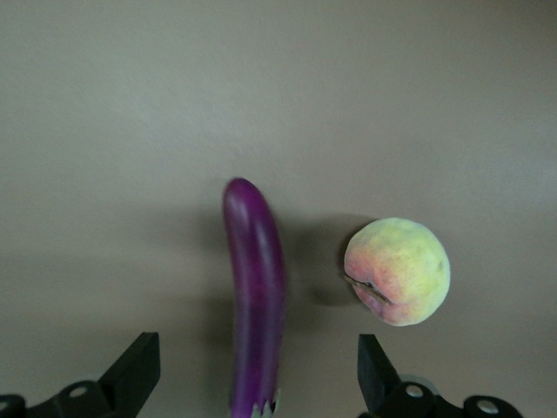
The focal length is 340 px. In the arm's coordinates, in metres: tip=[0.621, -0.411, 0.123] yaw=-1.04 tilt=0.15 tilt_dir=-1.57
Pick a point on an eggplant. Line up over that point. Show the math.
Eggplant: pixel (252, 234)
Going straight down, the gripper lands at: (251, 275)
Error right in the image ≈ 0.002 m
Error up in the image ≈ 0.031 m
Image right, in the arm's axes = (cos(yaw), sin(yaw)) = (cos(-1.04), sin(-1.04)) = (0.506, -0.862)
Image up, in the arm's axes = (-sin(yaw), cos(yaw)) = (0.862, 0.506)
Move = error right × image right + error up × image up = 0.002 × (0.506, -0.862) + 0.031 × (0.862, 0.506) = (0.028, 0.014) m
New position = tip + move = (0.621, -0.411) + (0.028, 0.014) = (0.649, -0.397) m
Distance to move = √(0.028² + 0.014²) = 0.031 m
Lined up before the move (within 0.02 m)? 0.031 ≥ 0.02, so no
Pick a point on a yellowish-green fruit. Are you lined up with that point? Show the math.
Yellowish-green fruit: pixel (397, 267)
Going straight down, the gripper lands at: (251, 275)
Error right in the image ≈ 0.099 m
Error up in the image ≈ 0.011 m
Image right, in the arm's axes = (cos(yaw), sin(yaw)) = (cos(-1.04), sin(-1.04)) = (0.506, -0.862)
Image up, in the arm's axes = (-sin(yaw), cos(yaw)) = (0.862, 0.506)
Move = error right × image right + error up × image up = 0.099 × (0.506, -0.862) + 0.011 × (0.862, 0.506) = (0.060, -0.080) m
New position = tip + move = (0.621, -0.411) + (0.060, -0.080) = (0.681, -0.491) m
Distance to move = √(0.060² + (-0.080)²) = 0.100 m
Lined up (within 0.02 m)? 0.100 ≥ 0.02, so no
